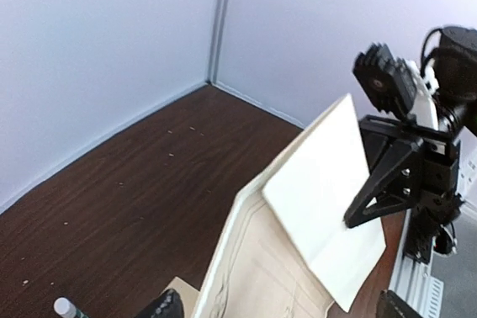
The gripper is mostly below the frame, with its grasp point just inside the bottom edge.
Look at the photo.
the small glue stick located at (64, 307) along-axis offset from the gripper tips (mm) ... 89
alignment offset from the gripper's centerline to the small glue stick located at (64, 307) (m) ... 0.268 left / 0.185 down
